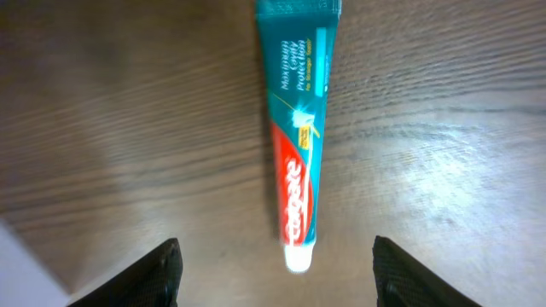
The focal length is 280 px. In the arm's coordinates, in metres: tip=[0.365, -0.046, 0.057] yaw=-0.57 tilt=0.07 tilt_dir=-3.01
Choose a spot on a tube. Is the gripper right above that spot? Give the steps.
Tube: at (298, 136)
Going straight down, the gripper lands at: (276, 177)
Gap right in the picture ≈ 0.009 m
Gap up in the picture ≈ 0.023 m
Picture right, in the arm's axes = (cos(yaw), sin(yaw)) = (cos(-0.57), sin(-0.57)) = (0.842, -0.540)
Picture up, in the arm's axes = (-sin(yaw), cos(yaw)) = (0.540, 0.842)
Move = gap right × picture right + gap up × picture up = 0.009 × (0.842, -0.540) + 0.023 × (0.540, 0.842) = (0.020, 0.015) m
New position = tip + move = (0.365, -0.046) + (0.020, 0.015) = (0.385, -0.031) m
Distance to move = √(0.020² + 0.015²) = 0.025 m
Lined up (within 0.02 m)? 0.025 ≥ 0.02, so no
